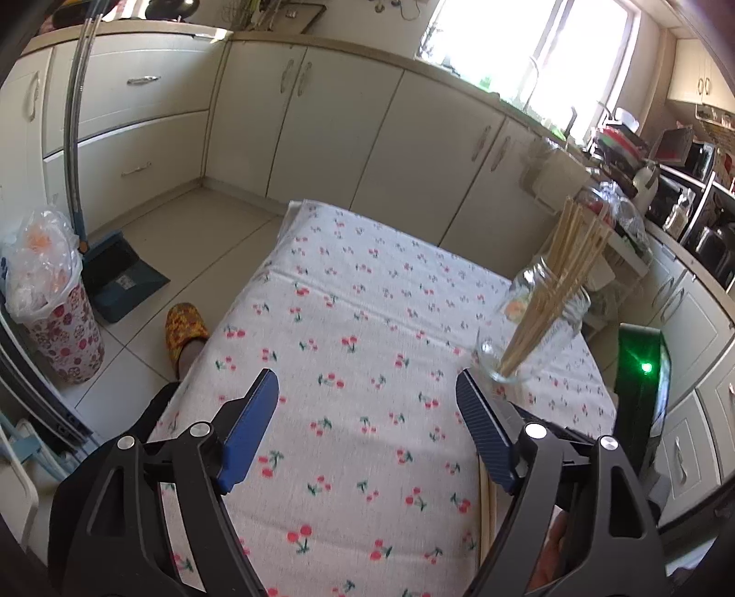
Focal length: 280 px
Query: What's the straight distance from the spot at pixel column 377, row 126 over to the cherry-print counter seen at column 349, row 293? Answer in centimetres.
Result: about 82.6cm
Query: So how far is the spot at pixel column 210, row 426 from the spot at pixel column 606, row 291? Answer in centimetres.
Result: about 107.2cm
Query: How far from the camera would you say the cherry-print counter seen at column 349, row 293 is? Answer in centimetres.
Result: about 27.6cm
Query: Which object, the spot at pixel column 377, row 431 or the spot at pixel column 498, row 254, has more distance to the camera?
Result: the spot at pixel column 498, row 254
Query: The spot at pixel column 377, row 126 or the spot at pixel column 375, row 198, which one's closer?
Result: the spot at pixel column 377, row 126
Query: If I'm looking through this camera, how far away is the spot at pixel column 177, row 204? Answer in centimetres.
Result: about 98.8cm
